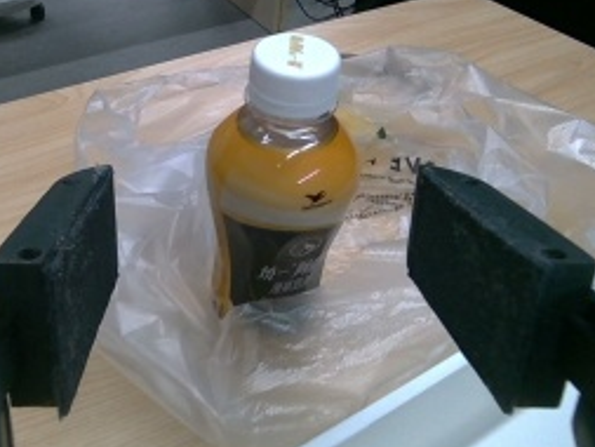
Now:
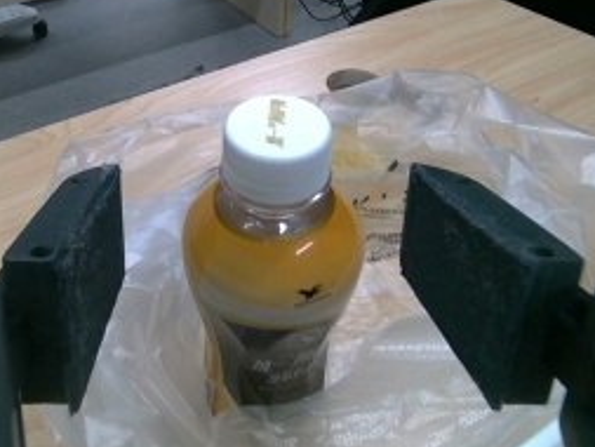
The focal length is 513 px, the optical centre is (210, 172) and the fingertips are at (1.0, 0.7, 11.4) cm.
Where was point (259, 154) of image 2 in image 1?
[282, 73]
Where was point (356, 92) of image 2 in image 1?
[353, 63]
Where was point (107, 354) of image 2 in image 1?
[129, 265]
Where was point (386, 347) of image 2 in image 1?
[375, 251]
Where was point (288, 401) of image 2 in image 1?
[290, 295]
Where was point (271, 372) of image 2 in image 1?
[275, 280]
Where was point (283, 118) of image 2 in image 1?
[301, 49]
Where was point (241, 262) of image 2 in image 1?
[259, 169]
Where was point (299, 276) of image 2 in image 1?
[308, 182]
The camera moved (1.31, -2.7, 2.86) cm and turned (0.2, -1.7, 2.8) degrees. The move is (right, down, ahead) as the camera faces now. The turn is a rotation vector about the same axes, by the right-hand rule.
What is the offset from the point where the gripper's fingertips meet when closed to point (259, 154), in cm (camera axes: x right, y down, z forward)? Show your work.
In image 1: (282, 73)
Lens distortion: small
Without the rotation = (282, 73) rotated by (-0.2, 1.7, -2.8) degrees = (293, 71)
Parallax in y = 71 - 154 = -83 px
Pixels from centre = 71 - 172 = -101 px
Depth = (focal length * move down - pixels from centre * move ahead) / parallax = (513 * (-2.7) - (-101) * 2.86) / (-83) = (-1385.1 - (-288.86)) / (-83) = -1096.24 / (-83) = 13.2 cm
Right of the camera = (x - centre x) * depth / focal length = (259 - 210) * 13.2 / 513 = 1.3 cm
Down from the camera = (y - centre y) * depth / focal length = (154 - 172) * 13.2 / 513 = -0.5 cm
Offset = (right, down, depth) - fingertips = (1.3, -0.5, 13.2) - (1.0, 0.7, 11.4) = (0.3, -1.2, 1.8) cm
Between the fingers? no
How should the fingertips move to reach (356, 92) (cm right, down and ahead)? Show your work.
In image 1: (353, 63)
Lens distortion: small
Without the rotation = (353, 63) rotated by (-0.2, 1.7, -2.8) degrees = (364, 57)
Parallax in y = 57 - 92 = -35 px
Pixels from centre = 57 - 172 = -115 px
Depth = (focal length * move down - pixels from centre * move ahead) / parallax = (513 * (-2.7) - (-115) * 2.86) / (-35) = (-1385.1 - (-328.9)) / (-35) = -1056.2 / (-35) = 30.2 cm
Right of the camera = (x - centre x) * depth / focal length = (356 - 210) * 30.2 / 513 = 8.6 cm
Down from the camera = (y - centre y) * depth / focal length = (92 - 172) * 30.2 / 513 = -4.7 cm
Offset = (right, down, depth) - fingertips = (8.6, -4.7, 30.2) - (1.0, 0.7, 11.4) = (7.6, -5.4, 18.8) cm
Between the fingers? no
